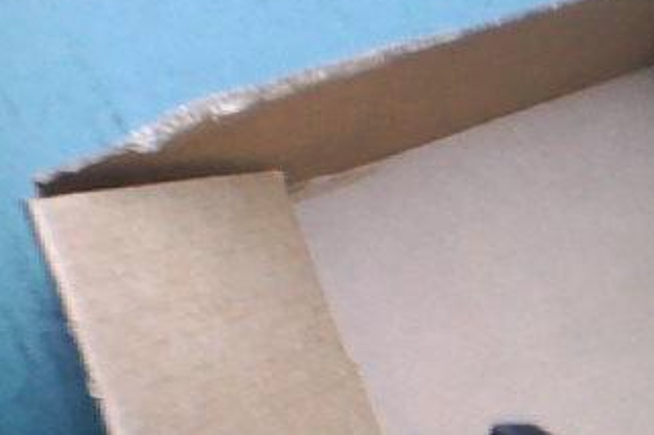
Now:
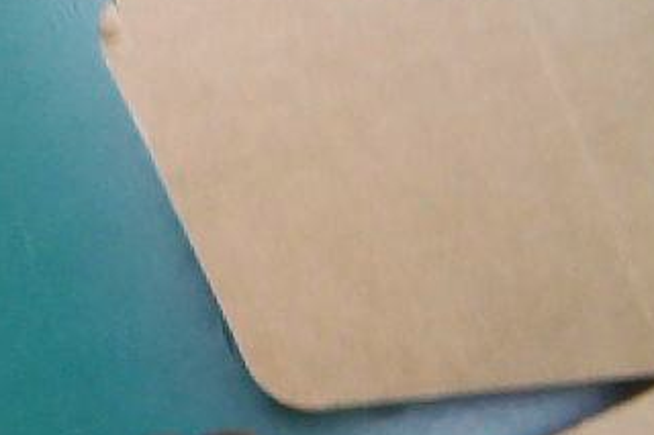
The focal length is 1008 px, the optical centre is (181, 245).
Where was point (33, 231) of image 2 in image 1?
out of view
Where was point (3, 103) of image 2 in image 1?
out of view
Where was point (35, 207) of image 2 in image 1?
out of view
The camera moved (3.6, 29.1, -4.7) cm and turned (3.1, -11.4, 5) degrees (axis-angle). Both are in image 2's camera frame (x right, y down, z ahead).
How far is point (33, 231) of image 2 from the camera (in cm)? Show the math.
Same point in image 1: out of view, so can't triangulate
Estimated depth ≈ 32.8 cm
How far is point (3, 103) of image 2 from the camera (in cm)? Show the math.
Same point in image 1: out of view, so can't triangulate
Estimated depth ≈ 34.0 cm
